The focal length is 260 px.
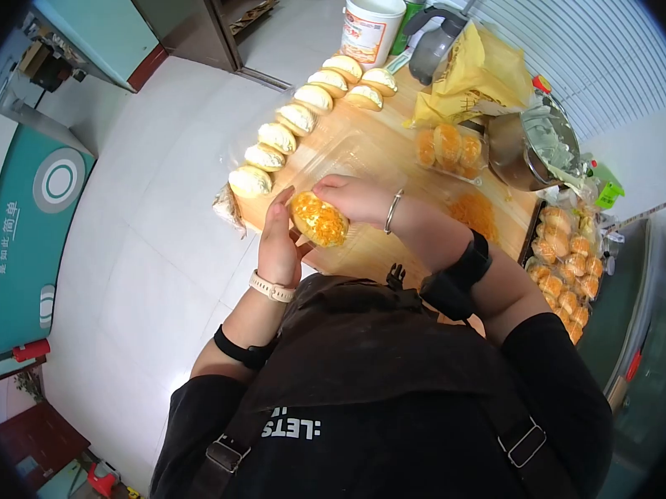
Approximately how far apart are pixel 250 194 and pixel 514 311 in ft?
1.663

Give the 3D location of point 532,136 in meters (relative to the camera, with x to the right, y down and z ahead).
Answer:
(0.554, -0.312, 0.494)

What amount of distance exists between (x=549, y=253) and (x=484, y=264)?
49.9 cm

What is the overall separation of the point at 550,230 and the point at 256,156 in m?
0.758

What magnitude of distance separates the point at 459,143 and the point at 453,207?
155 mm

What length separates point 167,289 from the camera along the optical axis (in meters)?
1.288

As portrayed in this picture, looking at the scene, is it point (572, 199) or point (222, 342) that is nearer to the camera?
point (222, 342)

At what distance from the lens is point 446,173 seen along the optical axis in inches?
21.34

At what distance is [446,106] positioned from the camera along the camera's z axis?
1.479 ft

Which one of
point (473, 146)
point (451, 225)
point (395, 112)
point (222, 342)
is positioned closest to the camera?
point (451, 225)

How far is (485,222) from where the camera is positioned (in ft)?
1.809

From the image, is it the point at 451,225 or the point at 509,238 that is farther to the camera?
the point at 509,238

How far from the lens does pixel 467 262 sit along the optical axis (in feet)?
0.857

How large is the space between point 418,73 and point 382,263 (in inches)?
19.78

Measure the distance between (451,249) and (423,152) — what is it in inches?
12.71

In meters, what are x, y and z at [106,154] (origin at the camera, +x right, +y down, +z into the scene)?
(-1.419, -0.584, 1.031)

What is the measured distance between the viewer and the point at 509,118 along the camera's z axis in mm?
403

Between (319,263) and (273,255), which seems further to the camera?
(319,263)

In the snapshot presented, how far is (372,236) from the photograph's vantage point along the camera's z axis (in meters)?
0.563

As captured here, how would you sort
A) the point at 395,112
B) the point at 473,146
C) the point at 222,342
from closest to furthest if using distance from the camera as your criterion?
the point at 222,342, the point at 473,146, the point at 395,112

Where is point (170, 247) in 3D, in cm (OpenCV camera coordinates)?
(-92.3, -0.9, 124.4)

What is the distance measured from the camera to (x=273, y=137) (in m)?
0.491

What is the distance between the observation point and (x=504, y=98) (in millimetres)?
319
